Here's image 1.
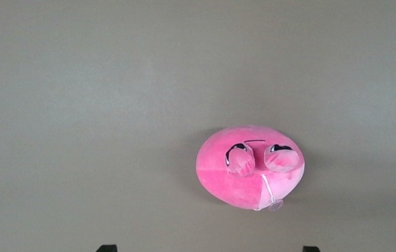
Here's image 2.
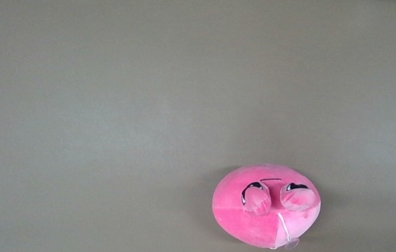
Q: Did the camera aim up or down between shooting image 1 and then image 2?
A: up
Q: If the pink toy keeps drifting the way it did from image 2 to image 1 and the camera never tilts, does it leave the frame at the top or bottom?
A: top
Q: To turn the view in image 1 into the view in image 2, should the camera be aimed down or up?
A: up
